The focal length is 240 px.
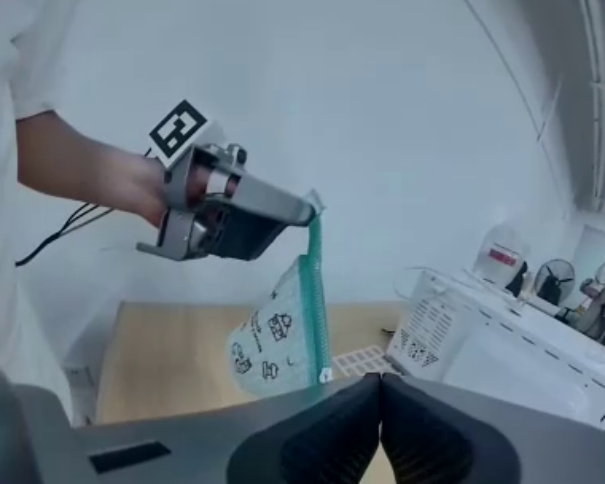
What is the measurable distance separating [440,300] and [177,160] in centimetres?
48.6

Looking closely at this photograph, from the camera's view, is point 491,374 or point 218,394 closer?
point 491,374

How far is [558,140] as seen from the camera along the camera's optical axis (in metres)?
1.405

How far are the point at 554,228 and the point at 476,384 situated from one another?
3.744m

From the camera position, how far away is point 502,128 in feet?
3.399

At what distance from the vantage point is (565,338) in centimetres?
26.1

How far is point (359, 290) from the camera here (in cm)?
101.8

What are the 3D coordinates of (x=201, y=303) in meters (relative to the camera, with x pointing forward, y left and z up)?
(0.768, 0.325, -0.187)

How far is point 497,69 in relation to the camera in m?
0.862

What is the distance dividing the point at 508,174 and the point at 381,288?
125.1cm

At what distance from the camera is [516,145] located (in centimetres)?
115.6

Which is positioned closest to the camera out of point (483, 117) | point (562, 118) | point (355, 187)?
point (355, 187)

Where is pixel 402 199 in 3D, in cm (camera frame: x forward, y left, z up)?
(93.5, -40.5, 18.2)

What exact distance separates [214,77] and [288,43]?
0.221 metres

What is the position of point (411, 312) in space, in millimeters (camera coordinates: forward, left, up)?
(490, -240, -163)

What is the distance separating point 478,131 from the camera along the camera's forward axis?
0.970 meters

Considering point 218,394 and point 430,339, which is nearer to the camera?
point 218,394

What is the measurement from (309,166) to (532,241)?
9.013 ft

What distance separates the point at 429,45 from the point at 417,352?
3.558 feet

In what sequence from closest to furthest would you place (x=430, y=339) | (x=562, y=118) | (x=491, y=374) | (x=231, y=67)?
(x=491, y=374)
(x=430, y=339)
(x=231, y=67)
(x=562, y=118)

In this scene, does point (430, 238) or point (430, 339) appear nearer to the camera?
point (430, 339)

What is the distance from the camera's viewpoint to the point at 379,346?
610 mm

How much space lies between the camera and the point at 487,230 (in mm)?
1344
